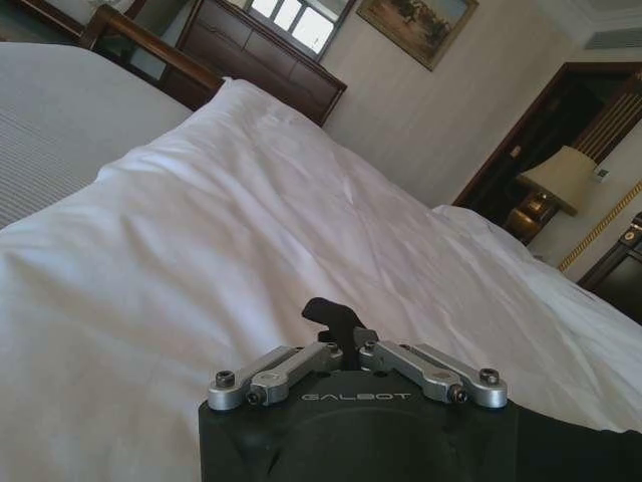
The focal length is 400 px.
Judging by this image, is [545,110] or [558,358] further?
[545,110]

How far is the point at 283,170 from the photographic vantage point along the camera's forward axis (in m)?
0.659

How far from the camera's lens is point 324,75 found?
2917 millimetres

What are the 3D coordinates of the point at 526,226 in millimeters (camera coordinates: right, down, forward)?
(1341, -130, 2601)

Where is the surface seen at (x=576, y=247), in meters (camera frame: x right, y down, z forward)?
(1.572, 0.009, 2.440)

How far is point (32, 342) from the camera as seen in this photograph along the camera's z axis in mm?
159

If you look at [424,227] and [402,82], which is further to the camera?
[402,82]

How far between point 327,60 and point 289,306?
340.0 cm

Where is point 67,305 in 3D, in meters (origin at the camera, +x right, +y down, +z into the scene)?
(-0.121, 0.028, 0.186)

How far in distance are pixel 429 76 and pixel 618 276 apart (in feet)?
7.232

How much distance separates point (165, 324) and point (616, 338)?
1.170m

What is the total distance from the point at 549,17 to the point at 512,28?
32.4 centimetres

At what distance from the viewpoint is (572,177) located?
2.384 m

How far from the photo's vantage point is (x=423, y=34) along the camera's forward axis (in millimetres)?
3283

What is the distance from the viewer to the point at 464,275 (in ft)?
2.583

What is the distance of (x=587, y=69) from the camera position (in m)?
3.150

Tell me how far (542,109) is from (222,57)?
9.072ft

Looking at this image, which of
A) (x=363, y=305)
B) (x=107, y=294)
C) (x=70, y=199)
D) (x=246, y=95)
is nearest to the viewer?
(x=107, y=294)

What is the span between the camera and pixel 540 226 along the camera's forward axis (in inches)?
103.58

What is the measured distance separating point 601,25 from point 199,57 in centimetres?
327.8

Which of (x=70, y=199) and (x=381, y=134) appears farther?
(x=381, y=134)

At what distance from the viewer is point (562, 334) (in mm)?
937

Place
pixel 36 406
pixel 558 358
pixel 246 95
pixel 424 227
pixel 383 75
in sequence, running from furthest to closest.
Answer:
pixel 383 75 > pixel 246 95 > pixel 424 227 > pixel 558 358 > pixel 36 406
